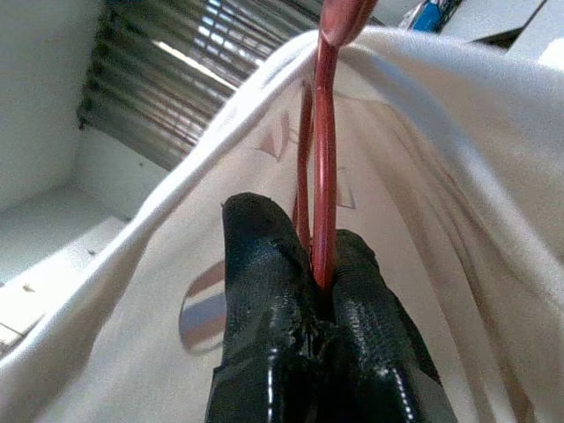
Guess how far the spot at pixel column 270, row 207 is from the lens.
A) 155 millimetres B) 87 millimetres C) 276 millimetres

B)

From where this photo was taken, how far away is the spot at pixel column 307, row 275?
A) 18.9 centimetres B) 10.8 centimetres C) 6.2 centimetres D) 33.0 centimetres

C)

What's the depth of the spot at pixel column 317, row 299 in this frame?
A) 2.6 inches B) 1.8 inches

A)

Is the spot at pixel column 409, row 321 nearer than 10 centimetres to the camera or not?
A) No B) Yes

B)

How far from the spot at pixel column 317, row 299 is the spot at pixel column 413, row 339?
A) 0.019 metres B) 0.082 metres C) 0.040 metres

A)

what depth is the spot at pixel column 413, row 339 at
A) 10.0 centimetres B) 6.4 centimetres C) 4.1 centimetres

B)

